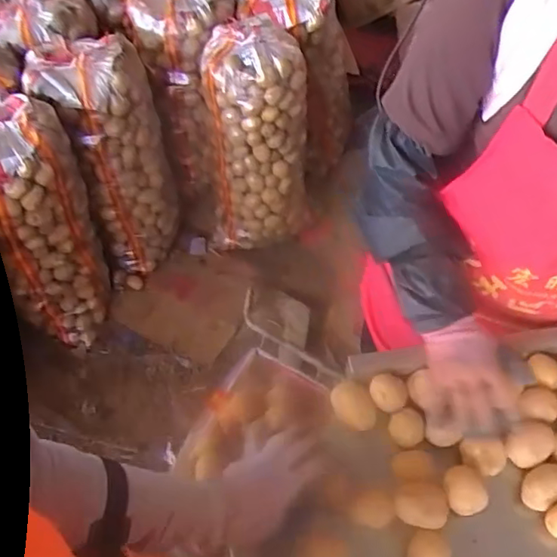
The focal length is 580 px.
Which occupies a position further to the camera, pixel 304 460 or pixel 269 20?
pixel 269 20

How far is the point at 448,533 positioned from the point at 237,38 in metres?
1.111

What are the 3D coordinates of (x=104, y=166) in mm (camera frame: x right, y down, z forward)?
(-410, -264, 1379)

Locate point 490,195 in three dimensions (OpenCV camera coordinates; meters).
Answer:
(0.245, -0.097, 0.677)

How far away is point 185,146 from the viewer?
1603 millimetres

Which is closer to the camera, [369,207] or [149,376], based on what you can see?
[369,207]

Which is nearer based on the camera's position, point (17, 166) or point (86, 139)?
point (17, 166)

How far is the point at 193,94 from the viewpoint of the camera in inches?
58.45

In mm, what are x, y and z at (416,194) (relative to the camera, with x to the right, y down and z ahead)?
(162, -99, 687)

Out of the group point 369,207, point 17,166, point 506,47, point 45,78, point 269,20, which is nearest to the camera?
point 506,47

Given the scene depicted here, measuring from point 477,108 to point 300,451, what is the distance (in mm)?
429

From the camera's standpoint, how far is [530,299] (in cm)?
73.7

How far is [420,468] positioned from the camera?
70.9cm

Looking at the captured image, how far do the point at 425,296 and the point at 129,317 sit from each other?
1096 millimetres

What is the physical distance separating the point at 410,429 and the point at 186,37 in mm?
1073

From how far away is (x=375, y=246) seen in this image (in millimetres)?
731

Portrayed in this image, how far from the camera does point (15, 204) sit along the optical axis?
1170mm

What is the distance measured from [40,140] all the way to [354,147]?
1278 mm

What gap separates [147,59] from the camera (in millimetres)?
1453

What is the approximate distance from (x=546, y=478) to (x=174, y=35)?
1199 mm

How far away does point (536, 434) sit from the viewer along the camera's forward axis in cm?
71.9

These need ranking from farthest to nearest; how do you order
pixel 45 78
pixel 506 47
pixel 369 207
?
1. pixel 45 78
2. pixel 369 207
3. pixel 506 47

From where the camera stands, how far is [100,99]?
1250 millimetres
